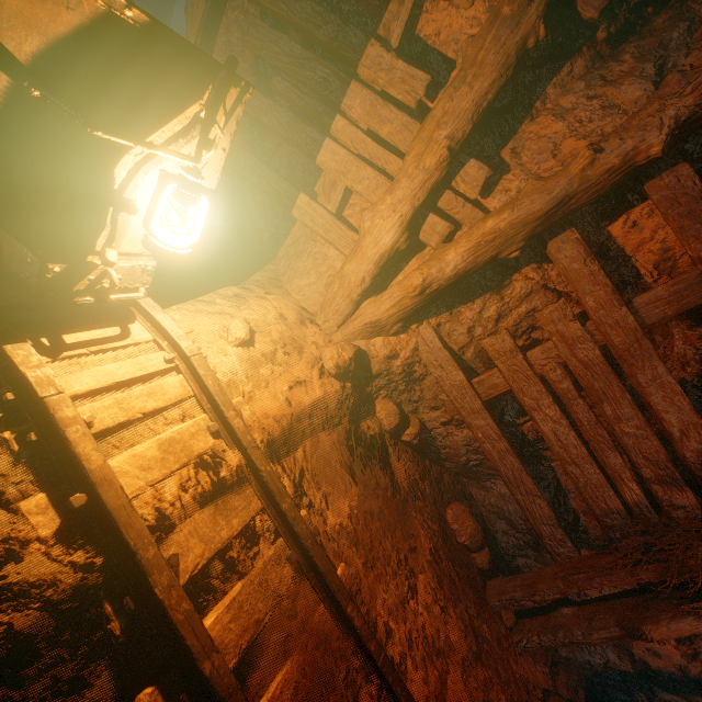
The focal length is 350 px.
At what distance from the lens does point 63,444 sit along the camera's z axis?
1435 mm

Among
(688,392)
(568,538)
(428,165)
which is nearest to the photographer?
(428,165)

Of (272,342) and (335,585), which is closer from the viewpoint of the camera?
(335,585)

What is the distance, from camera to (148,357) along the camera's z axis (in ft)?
6.41

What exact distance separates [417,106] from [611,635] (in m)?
4.85

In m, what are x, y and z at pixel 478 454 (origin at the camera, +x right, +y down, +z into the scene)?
(1.45, 1.17, 3.98)

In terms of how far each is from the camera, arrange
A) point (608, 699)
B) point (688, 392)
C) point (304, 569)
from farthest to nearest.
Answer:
point (608, 699) > point (688, 392) > point (304, 569)

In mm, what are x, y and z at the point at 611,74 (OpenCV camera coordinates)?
(2015, -2142, 2715)

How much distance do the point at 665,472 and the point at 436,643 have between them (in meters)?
2.26

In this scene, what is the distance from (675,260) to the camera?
2705 millimetres

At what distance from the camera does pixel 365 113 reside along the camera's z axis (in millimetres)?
3068

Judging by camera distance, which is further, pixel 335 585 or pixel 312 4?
pixel 312 4

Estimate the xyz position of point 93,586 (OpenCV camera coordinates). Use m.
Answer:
(-0.95, 0.87, 1.30)

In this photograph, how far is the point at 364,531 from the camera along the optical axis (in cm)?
258

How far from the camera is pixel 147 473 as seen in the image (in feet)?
5.35

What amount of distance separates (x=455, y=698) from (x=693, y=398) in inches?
118

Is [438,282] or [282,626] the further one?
[438,282]

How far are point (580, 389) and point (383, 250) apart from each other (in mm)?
2314

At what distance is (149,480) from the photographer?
1.62 m

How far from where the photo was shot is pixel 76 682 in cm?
119

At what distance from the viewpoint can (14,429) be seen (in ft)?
4.46

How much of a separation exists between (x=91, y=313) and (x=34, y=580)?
4.66ft

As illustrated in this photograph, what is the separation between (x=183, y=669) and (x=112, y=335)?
1577 millimetres
